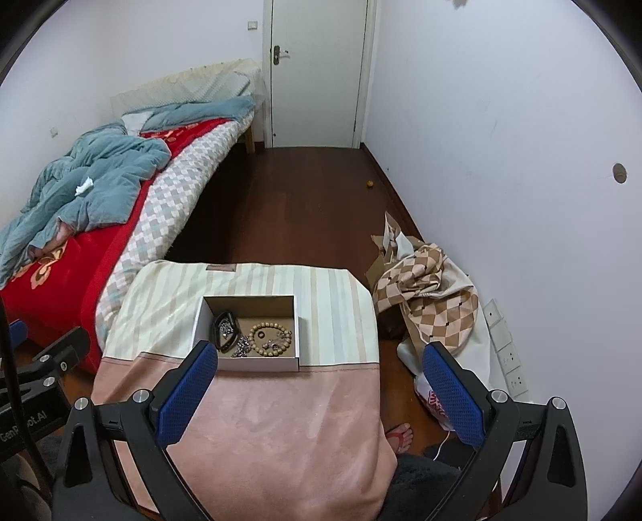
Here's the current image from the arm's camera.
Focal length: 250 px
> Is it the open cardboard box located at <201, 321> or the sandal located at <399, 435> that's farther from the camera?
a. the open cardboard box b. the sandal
b
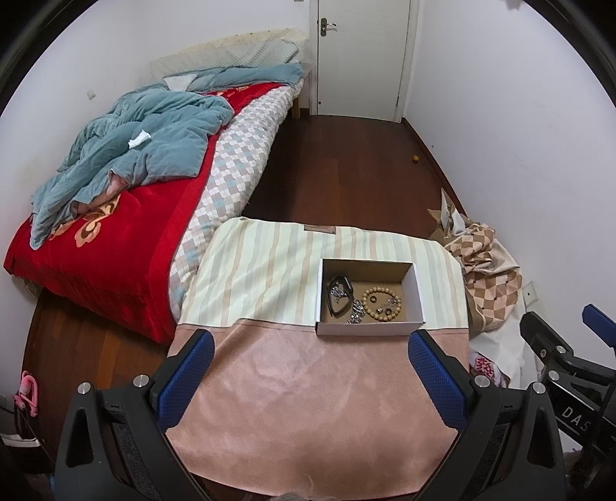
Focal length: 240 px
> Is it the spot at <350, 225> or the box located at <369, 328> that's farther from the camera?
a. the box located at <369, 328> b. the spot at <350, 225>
b
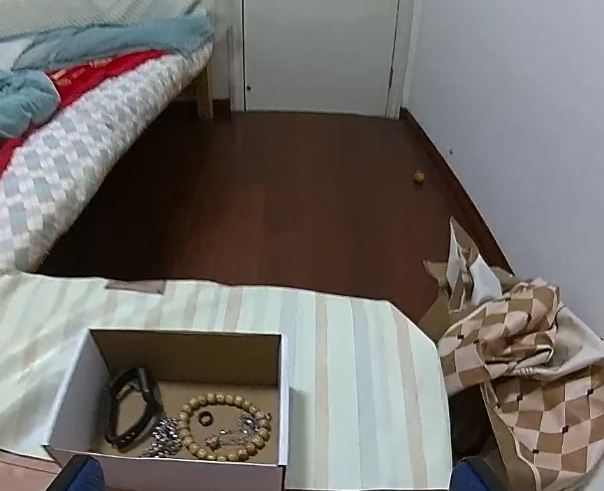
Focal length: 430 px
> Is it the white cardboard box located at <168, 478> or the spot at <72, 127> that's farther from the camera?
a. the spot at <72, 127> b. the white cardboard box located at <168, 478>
a
